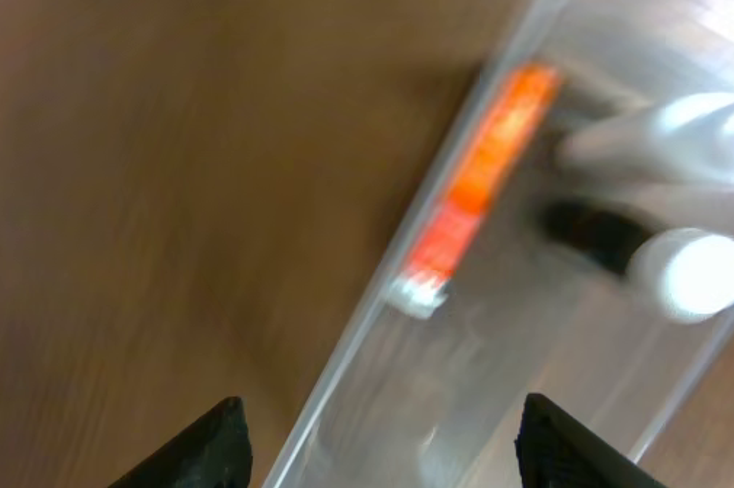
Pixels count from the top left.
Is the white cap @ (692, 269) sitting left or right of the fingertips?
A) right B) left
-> A
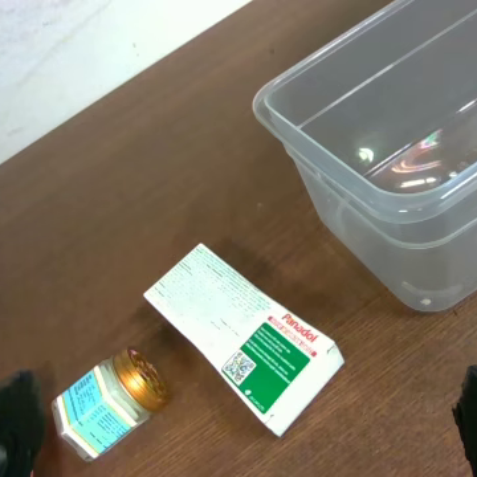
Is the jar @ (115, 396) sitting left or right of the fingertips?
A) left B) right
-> A
